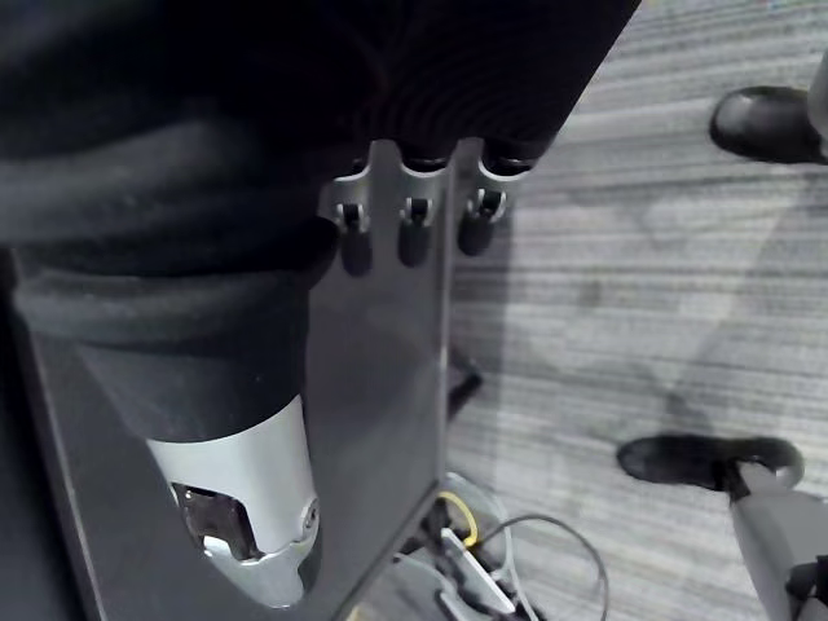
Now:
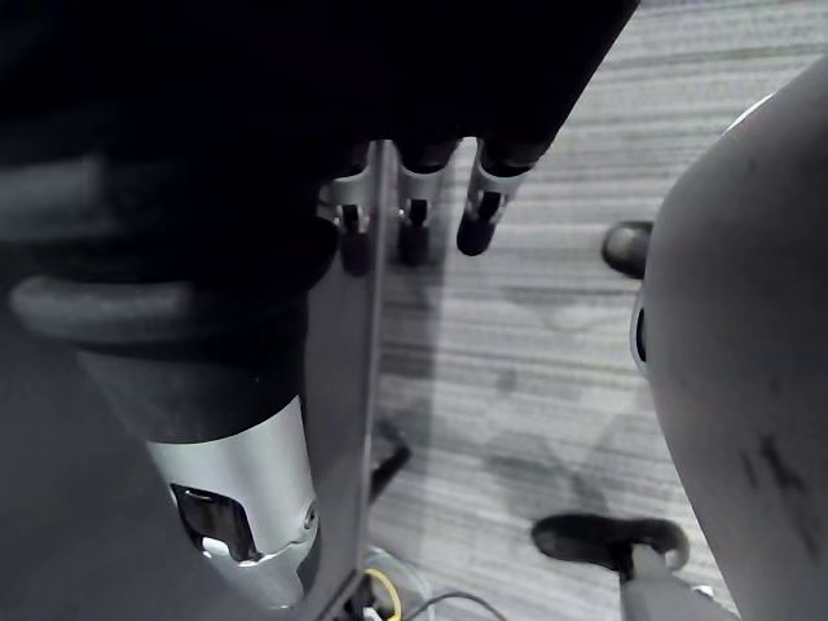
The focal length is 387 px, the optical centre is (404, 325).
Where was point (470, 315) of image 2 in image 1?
[546, 225]
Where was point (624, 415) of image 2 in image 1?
[730, 323]
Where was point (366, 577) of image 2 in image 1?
[441, 501]
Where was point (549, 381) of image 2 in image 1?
[640, 291]
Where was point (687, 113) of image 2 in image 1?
out of view
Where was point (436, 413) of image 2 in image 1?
[508, 337]
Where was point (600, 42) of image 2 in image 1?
on the gripper
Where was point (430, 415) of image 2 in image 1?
[501, 340]
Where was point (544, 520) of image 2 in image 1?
[632, 442]
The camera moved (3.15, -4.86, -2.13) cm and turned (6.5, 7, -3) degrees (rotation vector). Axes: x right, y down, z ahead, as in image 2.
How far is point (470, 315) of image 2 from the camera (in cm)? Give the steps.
In image 1: (546, 225)
Lens distortion: small
With the camera's turn undone = (546, 225) rotated by (-6.5, -7, 3) degrees = (496, 279)
Disparity in y = 279 - 315 = -36 px
Pixels from centre = 279 - 325 = -46 px
Depth = (focal length * move down - pixels from centre * move ahead) / disparity = (387 * (-4.86) - (-46) * (-2.13)) / (-36) = (-1880.82 - 97.98) / (-36) = -1978.8 / (-36) = 55.0 cm
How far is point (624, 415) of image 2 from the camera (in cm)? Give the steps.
In image 1: (730, 323)
Lens distortion: small
With the camera's turn undone = (730, 323) rotated by (-6.5, -7, 3) degrees = (657, 380)
Disparity in y = 380 - 415 = -35 px
Pixels from centre = 380 - 325 = 55 px
Depth = (focal length * move down - pixels from centre * move ahead) / disparity = (387 * (-4.86) - 55 * (-2.13)) / (-35) = (-1880.82 - (-117.15)) / (-35) = -1763.67 / (-35) = 50.4 cm
